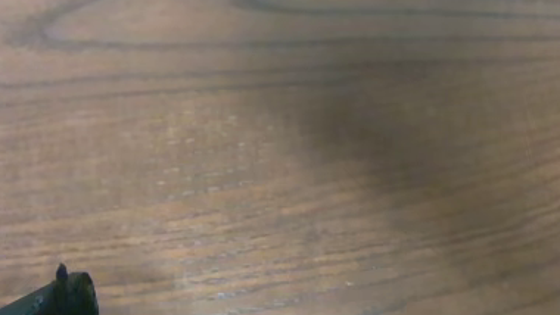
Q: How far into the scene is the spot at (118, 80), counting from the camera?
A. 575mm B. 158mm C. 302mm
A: C. 302mm
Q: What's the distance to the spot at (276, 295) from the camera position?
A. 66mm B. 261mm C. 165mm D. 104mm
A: B. 261mm
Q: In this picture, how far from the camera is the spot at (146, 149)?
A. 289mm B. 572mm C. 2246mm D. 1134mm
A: A. 289mm
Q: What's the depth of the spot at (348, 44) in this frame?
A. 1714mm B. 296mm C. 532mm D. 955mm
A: B. 296mm
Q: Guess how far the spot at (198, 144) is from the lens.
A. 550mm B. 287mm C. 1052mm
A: B. 287mm
